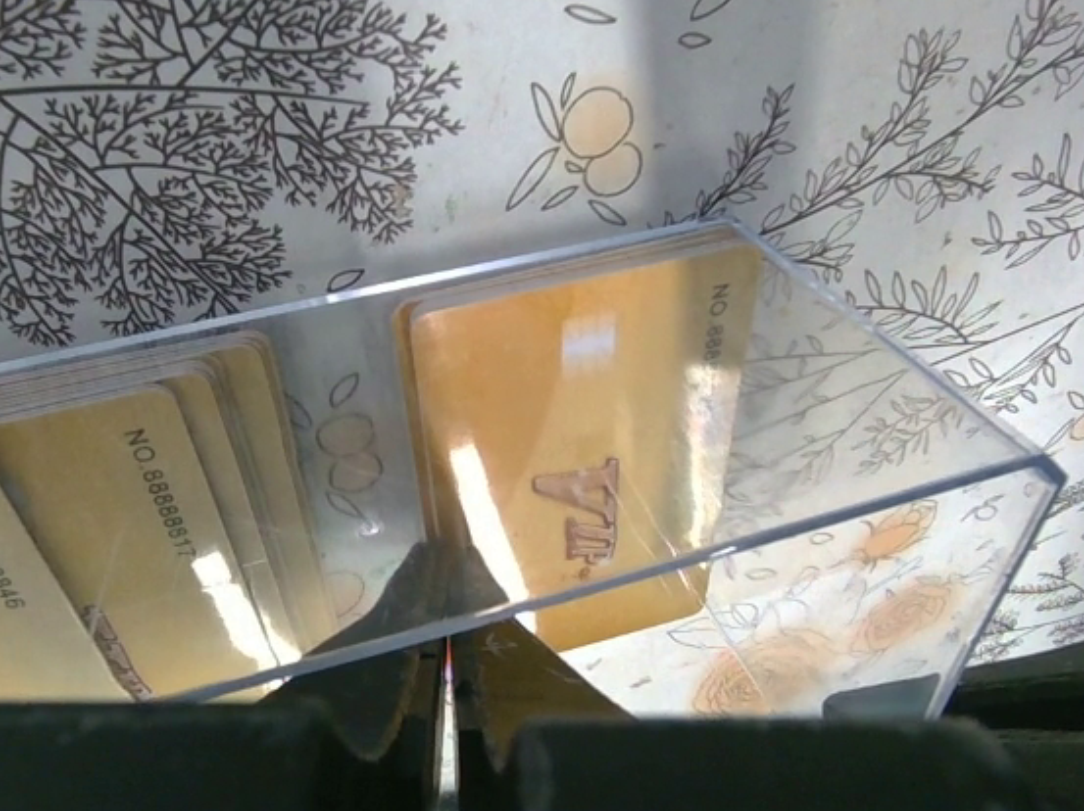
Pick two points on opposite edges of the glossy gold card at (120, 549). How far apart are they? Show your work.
Real size ≈ 2.5 cm
Edges: (58, 574), (219, 512)
Size in pixels = sqrt((219 - 58)^2 + (574 - 512)^2) = 173 px
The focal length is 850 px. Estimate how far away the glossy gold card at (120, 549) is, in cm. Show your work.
Distance = focal length * real size / size in pixels = 850 * 2.5 / 173 = 12.3 cm
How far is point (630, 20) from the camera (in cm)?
10.7
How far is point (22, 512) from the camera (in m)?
0.120
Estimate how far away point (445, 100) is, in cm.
10.7
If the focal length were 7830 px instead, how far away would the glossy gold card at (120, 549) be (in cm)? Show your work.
Distance = focal length * real size / size in pixels = 7830 * 2.5 / 173 = 113.2 cm
